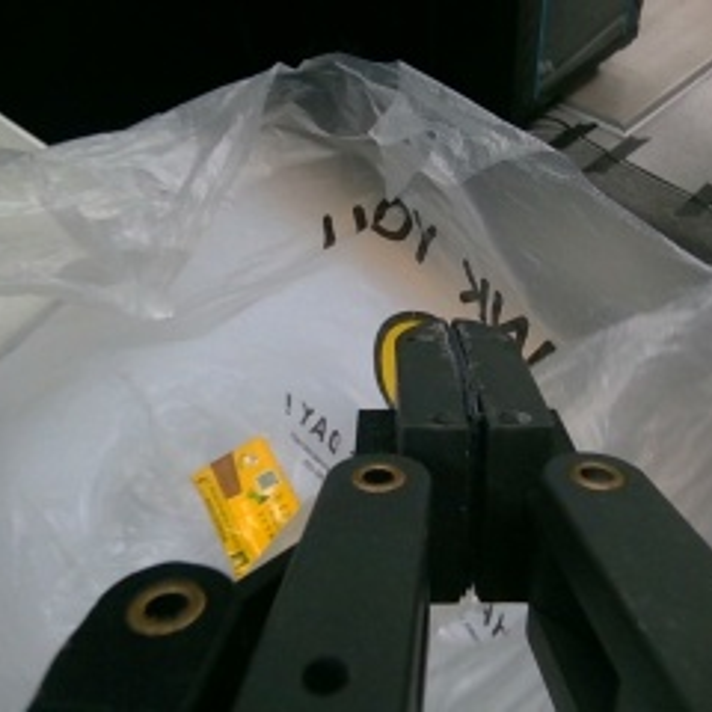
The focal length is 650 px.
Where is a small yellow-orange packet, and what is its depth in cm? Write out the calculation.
Position in the image: (247, 502)
Endpoints: (214, 524), (291, 485)
Apparent size = sqrt((291 - 214)^2 + (524 - 485)^2) = 86 px
True size: about 3.9 cm
Distance from the camera = focal length * true size / apparent size = 650 * 3.9 / 86 = 29.5 cm
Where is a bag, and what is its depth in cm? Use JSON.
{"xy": [81, 446], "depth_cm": 42.3}
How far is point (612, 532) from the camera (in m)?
0.066
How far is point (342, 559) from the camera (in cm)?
6.1
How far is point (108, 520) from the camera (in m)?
0.399
